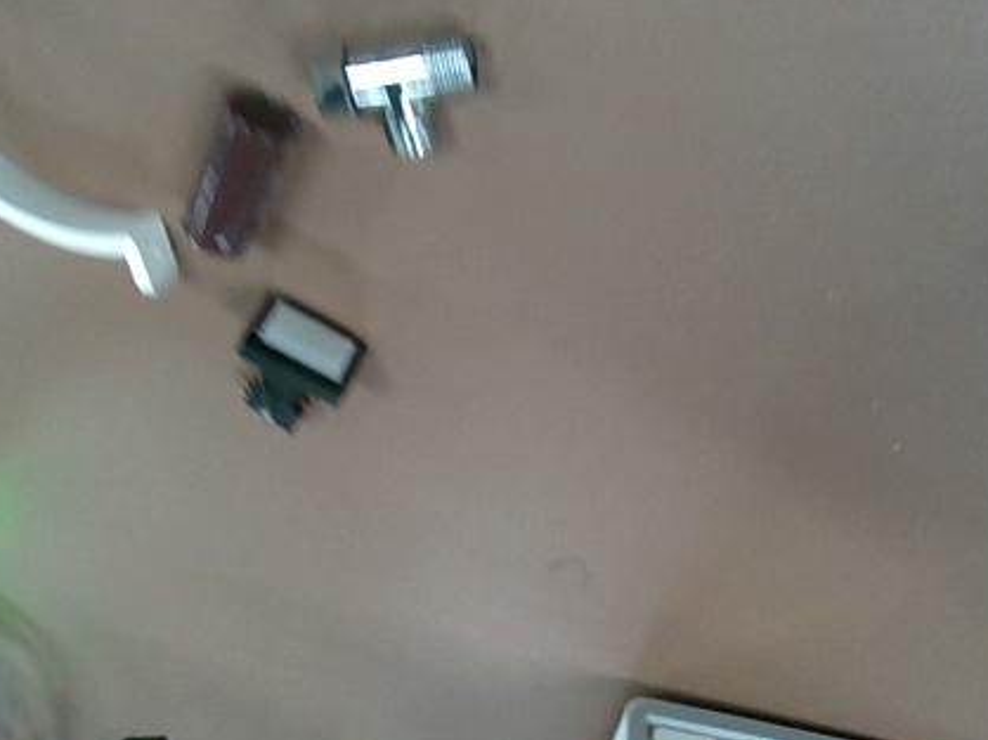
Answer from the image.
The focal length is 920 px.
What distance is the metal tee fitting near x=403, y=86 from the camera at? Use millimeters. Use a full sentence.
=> The estimated depth of the metal tee fitting near x=403, y=86 from the camera is 321 mm.
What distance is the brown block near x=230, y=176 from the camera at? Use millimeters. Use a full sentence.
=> The estimated depth of the brown block near x=230, y=176 from the camera is 348 mm.
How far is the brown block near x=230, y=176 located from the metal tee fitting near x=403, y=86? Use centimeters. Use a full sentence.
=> Between the brown block near x=230, y=176 and the metal tee fitting near x=403, y=86, the distance is 7.7 cm.
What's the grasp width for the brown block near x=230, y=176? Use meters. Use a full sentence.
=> Side to side, the width of the brown block near x=230, y=176 is about 0.026 m.
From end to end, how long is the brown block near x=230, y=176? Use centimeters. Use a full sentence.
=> From one end to the other, the brown block near x=230, y=176 is roughly 6.5 cm.
